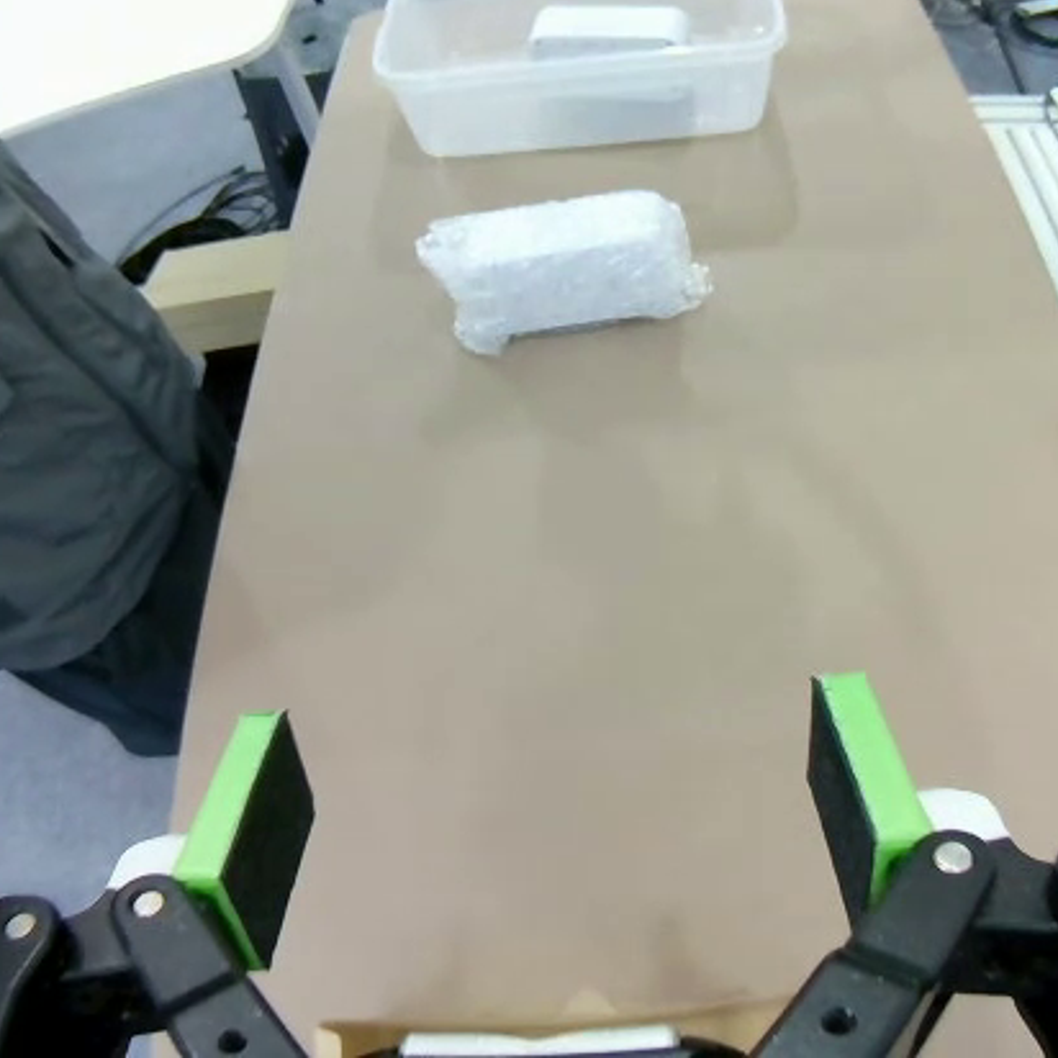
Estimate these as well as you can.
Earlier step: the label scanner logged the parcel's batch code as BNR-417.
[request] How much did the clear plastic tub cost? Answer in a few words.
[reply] Can't tell from the photo.
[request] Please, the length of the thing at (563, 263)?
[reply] 16.3 centimetres
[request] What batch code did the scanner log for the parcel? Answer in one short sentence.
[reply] The scanner logged batch code BNR-417.
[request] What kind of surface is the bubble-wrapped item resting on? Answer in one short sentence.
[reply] It is resting on a plain brownish tabletop.
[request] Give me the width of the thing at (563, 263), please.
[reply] 8.7 centimetres
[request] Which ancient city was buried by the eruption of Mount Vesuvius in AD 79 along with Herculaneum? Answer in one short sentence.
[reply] Pompeii was buried along with Herculaneum.
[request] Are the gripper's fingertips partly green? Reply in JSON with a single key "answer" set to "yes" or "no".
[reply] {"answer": "yes"}
